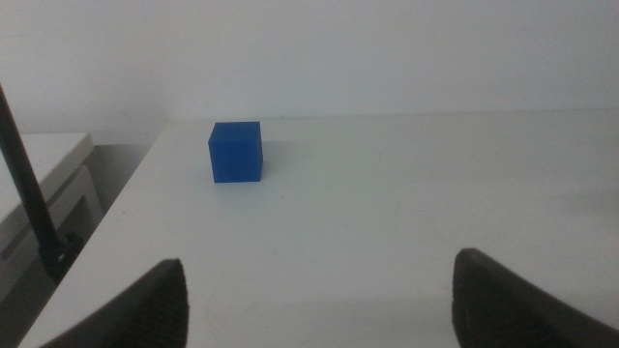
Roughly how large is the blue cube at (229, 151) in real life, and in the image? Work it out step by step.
Real span: about 5.6 cm
Edge pixels: (209, 153), (262, 150)
Span in the image = sqrt((262 - 209)^2 + (153 - 150)^2) = 53 px
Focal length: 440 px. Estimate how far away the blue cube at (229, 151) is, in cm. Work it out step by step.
Depth = focal length * real span / span in the image = 440 * 5.6 / 53 = 46.5 cm
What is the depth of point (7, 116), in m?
0.41
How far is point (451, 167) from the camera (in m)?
0.51
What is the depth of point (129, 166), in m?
0.70
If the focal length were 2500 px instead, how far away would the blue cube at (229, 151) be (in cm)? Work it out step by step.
Depth = focal length * real span / span in the image = 2500 * 5.6 / 53 = 264.2 cm
